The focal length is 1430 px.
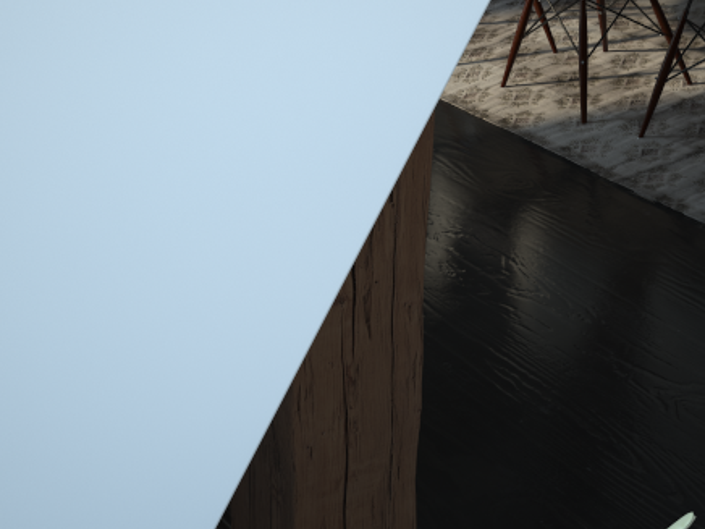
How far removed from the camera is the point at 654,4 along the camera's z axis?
394 centimetres

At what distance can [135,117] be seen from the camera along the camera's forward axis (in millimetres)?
606

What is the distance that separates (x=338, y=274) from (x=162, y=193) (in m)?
0.11

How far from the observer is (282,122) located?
644 mm

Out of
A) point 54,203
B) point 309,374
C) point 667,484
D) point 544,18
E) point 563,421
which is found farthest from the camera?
point 544,18

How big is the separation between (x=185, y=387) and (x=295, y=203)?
0.32 feet

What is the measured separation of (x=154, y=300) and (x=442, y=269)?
2.67 m

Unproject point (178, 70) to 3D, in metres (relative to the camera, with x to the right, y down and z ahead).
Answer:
(-0.07, -0.08, 0.61)

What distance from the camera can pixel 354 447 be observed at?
147 cm

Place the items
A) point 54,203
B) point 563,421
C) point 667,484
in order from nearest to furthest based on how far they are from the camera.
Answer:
1. point 54,203
2. point 667,484
3. point 563,421

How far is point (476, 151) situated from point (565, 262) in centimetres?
68

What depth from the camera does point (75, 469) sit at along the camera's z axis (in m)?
0.65

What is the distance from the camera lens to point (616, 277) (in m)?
3.16

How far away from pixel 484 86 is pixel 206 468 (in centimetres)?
362

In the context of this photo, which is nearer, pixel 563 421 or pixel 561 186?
pixel 563 421

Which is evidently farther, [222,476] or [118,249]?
[222,476]

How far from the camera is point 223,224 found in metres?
0.65

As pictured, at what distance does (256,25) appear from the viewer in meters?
0.62

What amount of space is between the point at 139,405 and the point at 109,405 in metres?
0.01

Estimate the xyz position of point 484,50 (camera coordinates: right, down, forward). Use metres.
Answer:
(0.41, -0.67, 4.47)

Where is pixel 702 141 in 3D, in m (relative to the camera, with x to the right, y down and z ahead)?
(0.92, -0.32, 3.71)

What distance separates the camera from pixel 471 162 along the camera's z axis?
3.78 meters

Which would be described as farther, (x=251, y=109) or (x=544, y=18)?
(x=544, y=18)
